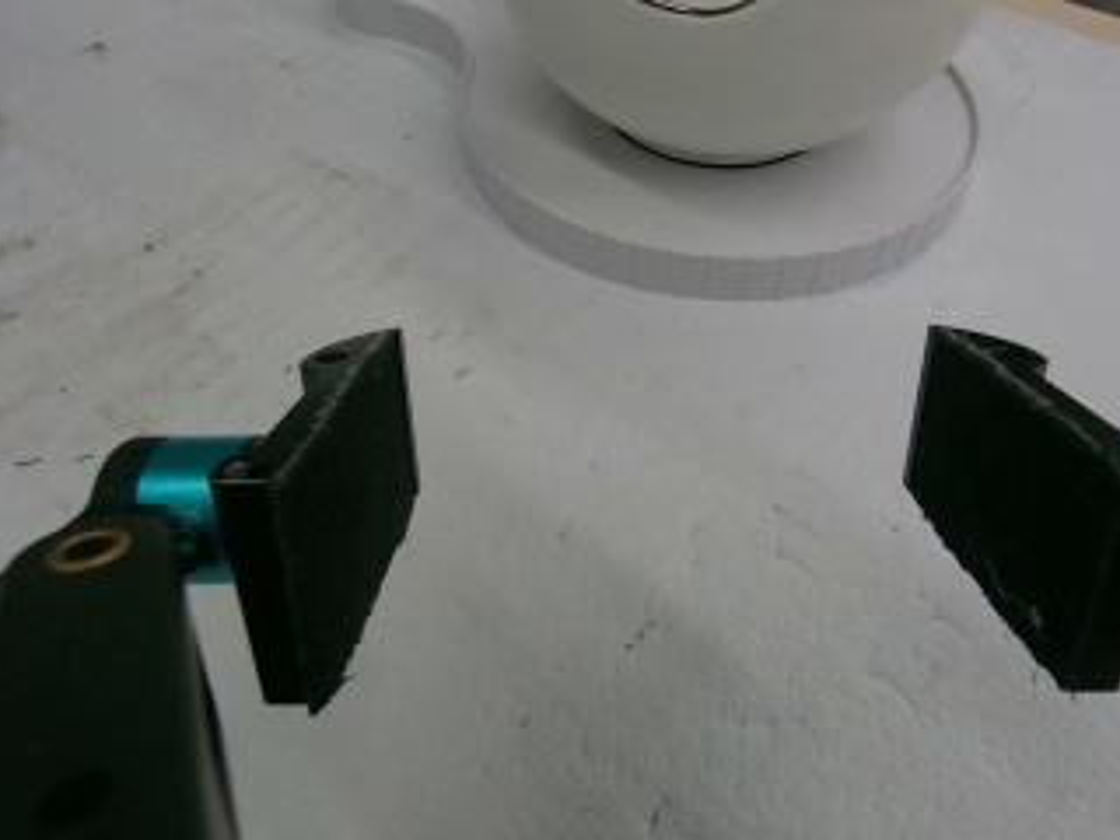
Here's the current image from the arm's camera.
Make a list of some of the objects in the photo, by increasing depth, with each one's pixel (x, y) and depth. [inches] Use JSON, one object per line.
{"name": "white rounded kettle", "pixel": [708, 82], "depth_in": 7.1}
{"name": "white round base", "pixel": [859, 208], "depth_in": 8.4}

